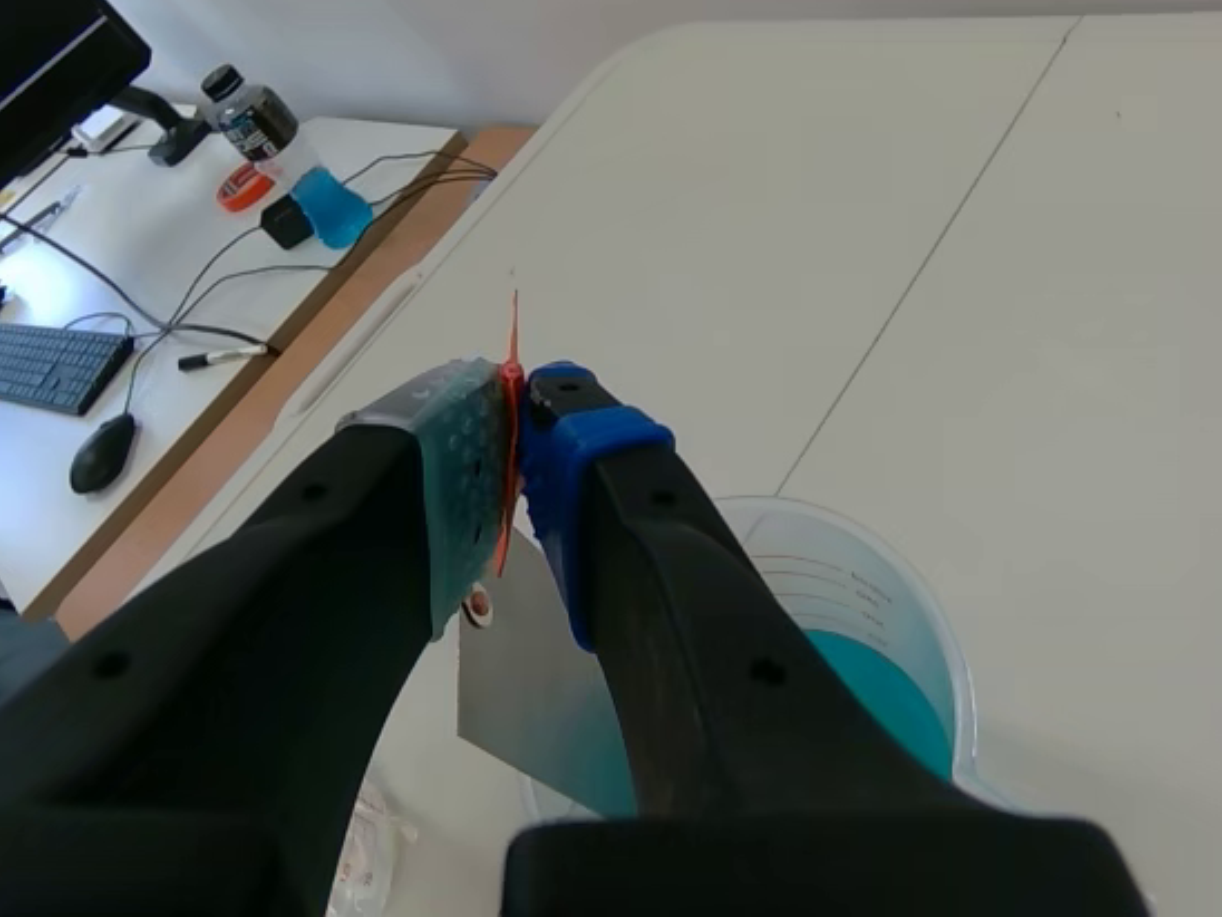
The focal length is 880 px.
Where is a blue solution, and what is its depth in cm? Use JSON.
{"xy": [335, 213], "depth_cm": 98.2}
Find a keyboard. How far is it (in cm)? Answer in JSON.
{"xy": [23, 364], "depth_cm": 117.6}
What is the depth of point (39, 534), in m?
0.913
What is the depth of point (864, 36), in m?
0.450
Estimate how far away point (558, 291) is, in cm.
43.3
